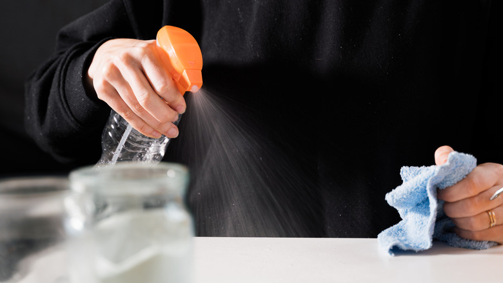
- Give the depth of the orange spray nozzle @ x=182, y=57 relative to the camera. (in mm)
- Maybe 663 mm.
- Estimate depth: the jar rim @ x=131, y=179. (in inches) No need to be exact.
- Maybe 18 in.
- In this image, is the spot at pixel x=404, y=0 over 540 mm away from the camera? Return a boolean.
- True
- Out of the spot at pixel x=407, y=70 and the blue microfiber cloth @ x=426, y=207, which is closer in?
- Going with the blue microfiber cloth @ x=426, y=207.
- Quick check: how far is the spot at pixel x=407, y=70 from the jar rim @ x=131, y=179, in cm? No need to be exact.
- I get 47 cm.
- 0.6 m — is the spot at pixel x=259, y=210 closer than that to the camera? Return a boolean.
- False
